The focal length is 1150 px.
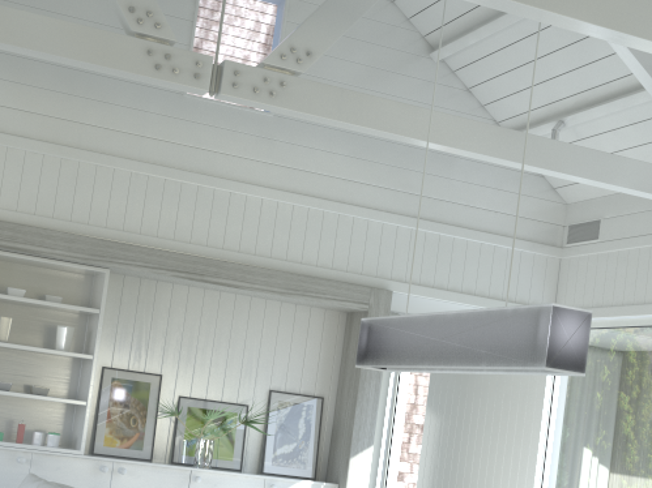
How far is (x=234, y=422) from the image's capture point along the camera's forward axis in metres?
9.41

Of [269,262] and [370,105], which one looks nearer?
[370,105]

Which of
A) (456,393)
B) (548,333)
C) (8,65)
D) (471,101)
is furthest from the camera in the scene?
(456,393)

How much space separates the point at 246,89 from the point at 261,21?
6.53 m

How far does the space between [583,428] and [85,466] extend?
416cm

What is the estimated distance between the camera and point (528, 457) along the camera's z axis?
10261 millimetres

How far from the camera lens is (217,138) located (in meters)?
9.23

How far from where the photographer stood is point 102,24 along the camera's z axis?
8955 mm

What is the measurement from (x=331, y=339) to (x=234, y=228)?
136cm

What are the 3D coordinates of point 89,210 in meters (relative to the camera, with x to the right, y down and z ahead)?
(-1.81, -0.25, 8.77)

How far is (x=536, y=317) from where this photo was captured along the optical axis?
16.2 ft

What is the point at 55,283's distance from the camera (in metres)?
9.10

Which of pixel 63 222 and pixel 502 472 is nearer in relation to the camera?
pixel 63 222

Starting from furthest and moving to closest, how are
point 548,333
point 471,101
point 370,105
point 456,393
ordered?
1. point 456,393
2. point 471,101
3. point 370,105
4. point 548,333

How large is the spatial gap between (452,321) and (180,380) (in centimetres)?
416

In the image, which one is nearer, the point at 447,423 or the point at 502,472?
the point at 502,472

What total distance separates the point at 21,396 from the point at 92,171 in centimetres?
179

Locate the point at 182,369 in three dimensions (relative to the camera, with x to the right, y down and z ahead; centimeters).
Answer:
(-117, 103, 929)

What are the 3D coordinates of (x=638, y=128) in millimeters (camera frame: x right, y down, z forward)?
(2373, -869, 8988)

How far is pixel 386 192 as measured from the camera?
977 cm

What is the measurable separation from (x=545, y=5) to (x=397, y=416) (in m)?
8.60

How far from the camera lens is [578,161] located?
7771 mm

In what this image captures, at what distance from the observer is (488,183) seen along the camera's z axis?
10.2 meters
